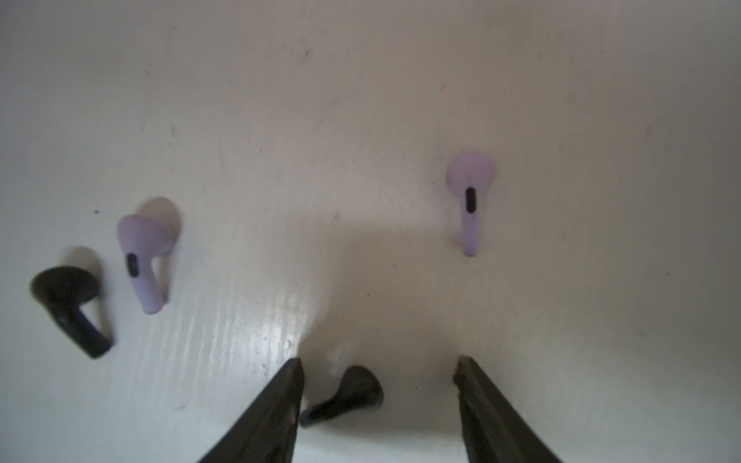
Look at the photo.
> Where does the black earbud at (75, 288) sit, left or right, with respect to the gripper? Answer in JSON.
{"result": "left"}
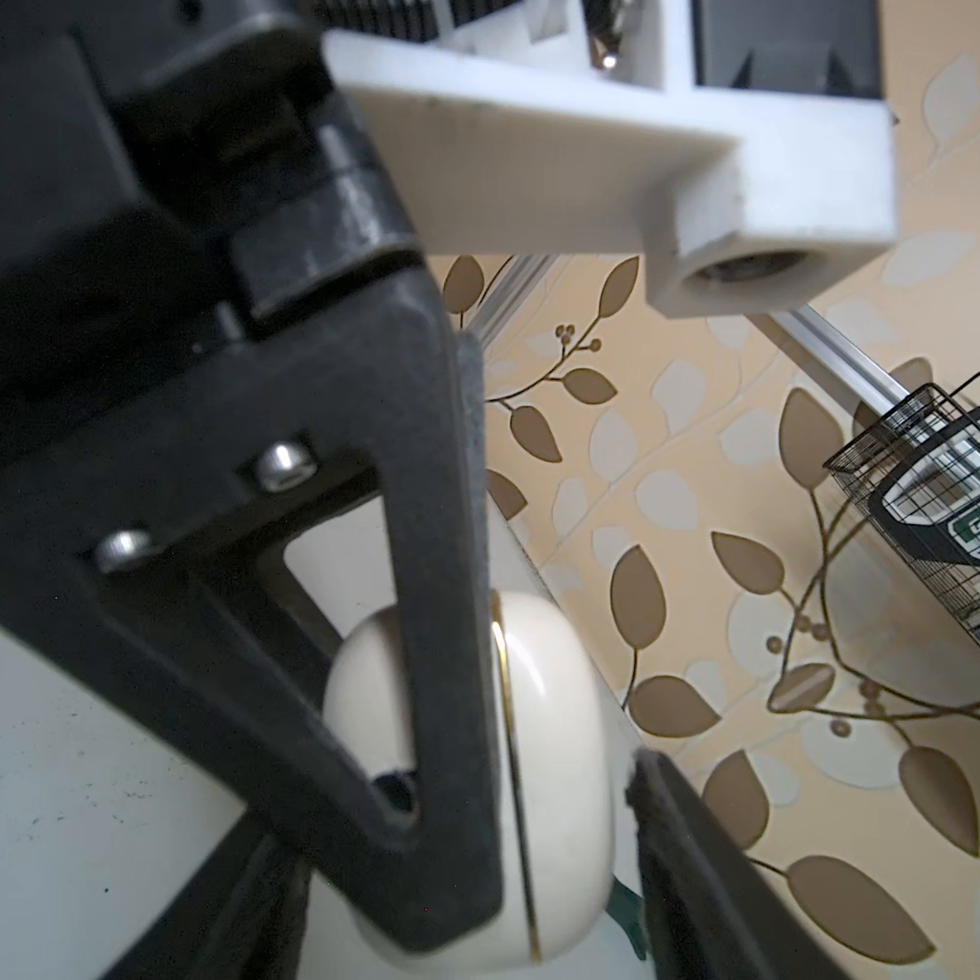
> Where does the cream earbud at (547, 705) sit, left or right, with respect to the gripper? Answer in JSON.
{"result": "right"}
